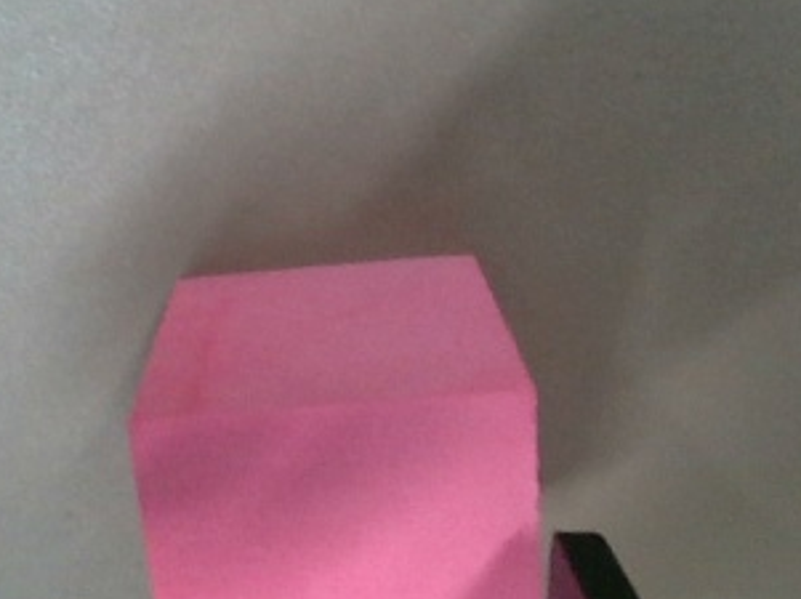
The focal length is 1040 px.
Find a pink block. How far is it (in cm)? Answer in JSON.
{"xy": [336, 459], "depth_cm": 15.0}
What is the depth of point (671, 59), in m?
0.195
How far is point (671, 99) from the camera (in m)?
0.197
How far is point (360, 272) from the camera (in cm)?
20.1
